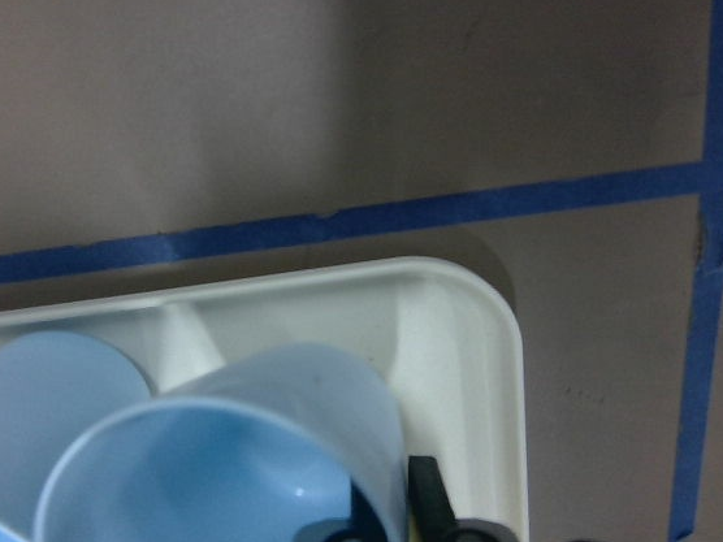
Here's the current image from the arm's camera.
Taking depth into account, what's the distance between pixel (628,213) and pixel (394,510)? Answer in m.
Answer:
Best guess: 0.117 m.
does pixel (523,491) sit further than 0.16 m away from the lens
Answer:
yes
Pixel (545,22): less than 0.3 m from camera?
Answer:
yes
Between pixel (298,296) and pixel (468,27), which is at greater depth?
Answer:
The more distant is pixel (298,296).
